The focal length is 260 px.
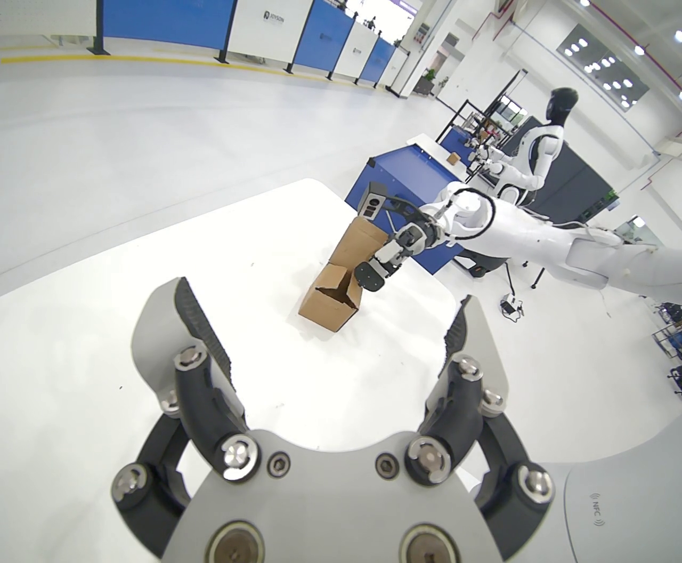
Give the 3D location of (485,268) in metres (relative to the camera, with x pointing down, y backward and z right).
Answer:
(-0.186, -2.521, 1.545)

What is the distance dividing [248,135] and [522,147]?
2.347 m

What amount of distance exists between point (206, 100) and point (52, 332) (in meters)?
2.779

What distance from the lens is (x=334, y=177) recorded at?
248.7 cm

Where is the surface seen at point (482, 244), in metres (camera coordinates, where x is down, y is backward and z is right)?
(-0.081, -0.480, 0.289)

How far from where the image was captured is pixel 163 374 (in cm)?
7.7

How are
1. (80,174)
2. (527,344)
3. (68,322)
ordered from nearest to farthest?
(68,322) → (80,174) → (527,344)

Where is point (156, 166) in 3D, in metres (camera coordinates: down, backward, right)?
(-0.736, -1.501, -1.065)

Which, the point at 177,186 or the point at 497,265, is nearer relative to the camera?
the point at 177,186

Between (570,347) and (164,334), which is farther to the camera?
(570,347)

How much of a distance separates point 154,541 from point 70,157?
6.441 feet

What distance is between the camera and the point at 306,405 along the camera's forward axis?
38.3cm

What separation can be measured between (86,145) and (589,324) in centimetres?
578.7

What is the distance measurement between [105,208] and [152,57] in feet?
7.671

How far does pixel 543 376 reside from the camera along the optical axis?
2168 millimetres

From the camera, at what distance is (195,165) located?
5.466ft

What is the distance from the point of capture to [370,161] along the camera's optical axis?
80.0cm

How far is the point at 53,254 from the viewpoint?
960mm

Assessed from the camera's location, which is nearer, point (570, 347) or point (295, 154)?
point (295, 154)

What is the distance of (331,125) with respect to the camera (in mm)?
3368

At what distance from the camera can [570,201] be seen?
3932 millimetres

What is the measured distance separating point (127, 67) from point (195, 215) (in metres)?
1.909

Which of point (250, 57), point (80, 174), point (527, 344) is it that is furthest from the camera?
point (250, 57)
